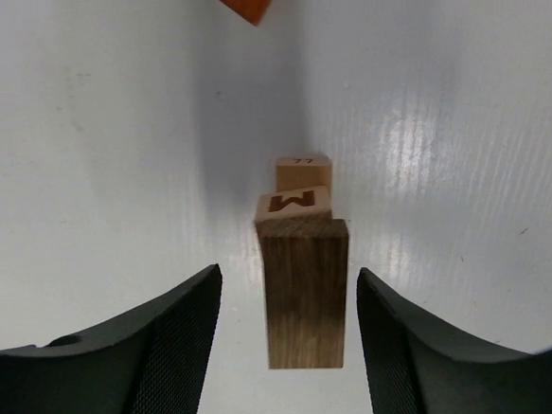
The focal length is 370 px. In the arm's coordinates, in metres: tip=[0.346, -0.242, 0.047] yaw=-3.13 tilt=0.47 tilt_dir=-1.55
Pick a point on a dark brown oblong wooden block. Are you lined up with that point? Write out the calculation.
Dark brown oblong wooden block: at (304, 251)
Spot straight below the gripper: (286, 273)
Gap right in the image ≈ 0.007 m
Gap up in the image ≈ 0.019 m
Image right, in the arm's axes = (cos(yaw), sin(yaw)) = (cos(-3.13), sin(-3.13)) = (-1.000, -0.012)
Image up, in the arm's axes = (-sin(yaw), cos(yaw)) = (0.012, -1.000)
Move = gap right × image right + gap up × image up = 0.007 × (-1.000, -0.012) + 0.019 × (0.012, -1.000) = (-0.007, -0.019) m
Target = tip + move = (0.346, -0.242) + (-0.007, -0.019) = (0.339, -0.261) m
Length of the move = √((-0.007)² + (-0.019)²) = 0.02025 m
Lined up (within 0.02 m)? 0.02025 ≥ 0.02, so no
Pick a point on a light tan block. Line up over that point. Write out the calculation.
Light tan block: at (295, 172)
Spot straight below the gripper: (286, 273)
Gap right in the image ≈ 0.002 m
Gap up in the image ≈ 0.033 m
Image right, in the arm's axes = (cos(yaw), sin(yaw)) = (cos(-3.13), sin(-3.13)) = (-1.000, -0.012)
Image up, in the arm's axes = (-sin(yaw), cos(yaw)) = (0.012, -1.000)
Move = gap right × image right + gap up × image up = 0.002 × (-1.000, -0.012) + 0.033 × (0.012, -1.000) = (-0.002, -0.033) m
Target = tip + move = (0.346, -0.242) + (-0.002, -0.033) = (0.344, -0.275) m
Length of the move = √((-0.002)² + (-0.033)²) = 0.033 m
Already lined up (within 0.02 m)? 0.033 ≥ 0.02, so no
